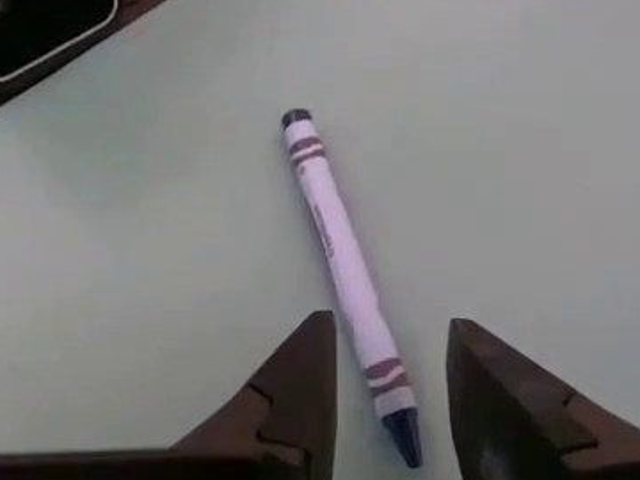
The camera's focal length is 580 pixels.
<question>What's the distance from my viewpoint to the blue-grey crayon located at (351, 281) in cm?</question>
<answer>13.5 cm.</answer>
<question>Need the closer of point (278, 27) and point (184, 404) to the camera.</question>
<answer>Point (184, 404).</answer>
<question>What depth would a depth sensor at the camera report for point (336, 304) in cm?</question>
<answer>13.4 cm.</answer>
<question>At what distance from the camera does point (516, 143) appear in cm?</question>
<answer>15.8 cm.</answer>
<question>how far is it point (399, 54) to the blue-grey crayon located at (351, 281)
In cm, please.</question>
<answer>7.6 cm.</answer>
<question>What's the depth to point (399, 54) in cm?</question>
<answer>17.1 cm.</answer>
